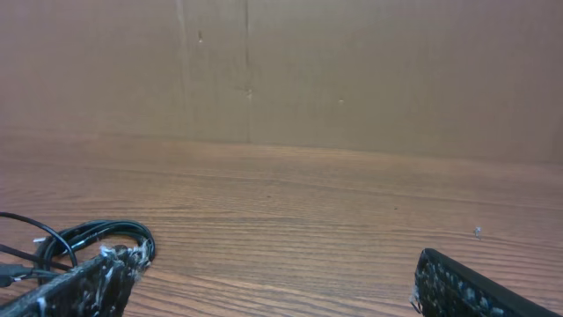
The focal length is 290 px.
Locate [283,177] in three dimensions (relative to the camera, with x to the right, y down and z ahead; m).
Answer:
(0.008, 0.036, 0.513)

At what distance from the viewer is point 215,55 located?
1.919ft

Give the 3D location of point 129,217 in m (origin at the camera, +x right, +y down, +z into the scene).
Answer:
(-0.214, 0.087, 0.407)

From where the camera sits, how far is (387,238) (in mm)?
371

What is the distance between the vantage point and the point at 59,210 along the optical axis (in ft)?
1.383

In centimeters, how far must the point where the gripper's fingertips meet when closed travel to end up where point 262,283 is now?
23.5

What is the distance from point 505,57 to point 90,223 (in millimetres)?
717

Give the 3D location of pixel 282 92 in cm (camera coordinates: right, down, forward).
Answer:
(0.8, -13.4, 59.5)

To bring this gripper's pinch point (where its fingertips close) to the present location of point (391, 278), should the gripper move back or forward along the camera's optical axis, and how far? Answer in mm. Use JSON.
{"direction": "forward", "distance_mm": 218}

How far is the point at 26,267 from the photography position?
313 mm

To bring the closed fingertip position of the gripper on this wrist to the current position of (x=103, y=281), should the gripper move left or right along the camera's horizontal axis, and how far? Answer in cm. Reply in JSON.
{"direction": "left", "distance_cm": 4.7}

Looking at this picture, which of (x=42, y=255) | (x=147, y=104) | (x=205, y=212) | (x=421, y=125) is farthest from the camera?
(x=147, y=104)

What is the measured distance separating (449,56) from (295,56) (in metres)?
0.287

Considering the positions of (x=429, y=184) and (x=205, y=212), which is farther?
(x=429, y=184)

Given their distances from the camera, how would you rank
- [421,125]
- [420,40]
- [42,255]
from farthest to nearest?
[421,125], [420,40], [42,255]

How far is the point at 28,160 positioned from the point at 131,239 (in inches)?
15.31

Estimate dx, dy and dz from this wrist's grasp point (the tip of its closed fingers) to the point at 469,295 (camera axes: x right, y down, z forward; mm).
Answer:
(48, 0, -24)

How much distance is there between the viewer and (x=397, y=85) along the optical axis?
0.556 meters

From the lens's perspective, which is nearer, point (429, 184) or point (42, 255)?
point (42, 255)

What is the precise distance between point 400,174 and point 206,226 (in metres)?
0.354

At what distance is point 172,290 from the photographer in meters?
0.299

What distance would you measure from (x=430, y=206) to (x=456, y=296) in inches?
15.95

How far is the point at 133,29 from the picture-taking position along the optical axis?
0.587 metres

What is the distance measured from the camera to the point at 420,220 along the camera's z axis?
40.3cm

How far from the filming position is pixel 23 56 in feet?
2.127

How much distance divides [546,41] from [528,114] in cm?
13.0
